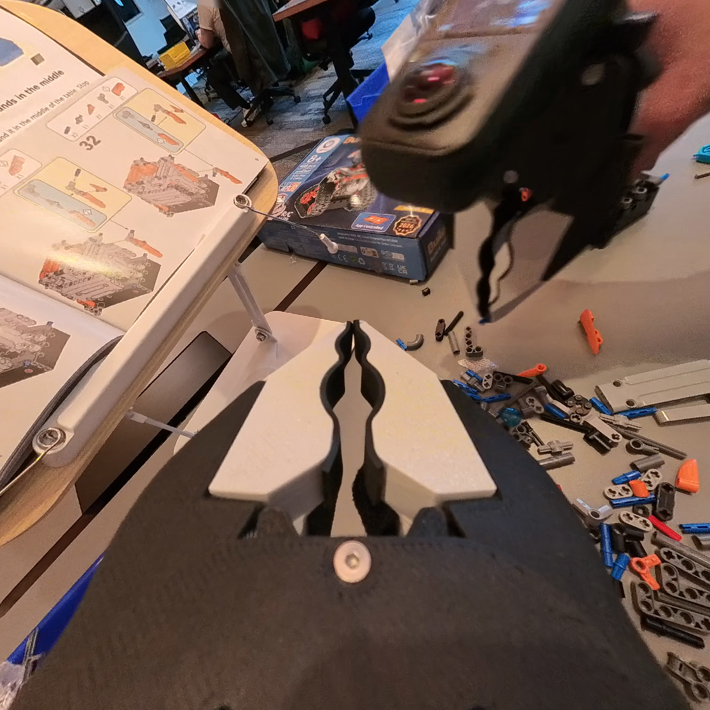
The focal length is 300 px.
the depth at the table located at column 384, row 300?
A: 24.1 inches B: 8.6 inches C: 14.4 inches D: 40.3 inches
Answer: C
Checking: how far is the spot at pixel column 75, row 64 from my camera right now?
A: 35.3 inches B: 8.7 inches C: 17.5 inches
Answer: B
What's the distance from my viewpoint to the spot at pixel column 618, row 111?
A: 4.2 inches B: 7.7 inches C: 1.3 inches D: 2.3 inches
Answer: A
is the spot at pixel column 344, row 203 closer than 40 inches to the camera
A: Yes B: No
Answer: A
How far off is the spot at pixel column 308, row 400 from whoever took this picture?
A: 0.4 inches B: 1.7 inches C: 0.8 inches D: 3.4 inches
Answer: D
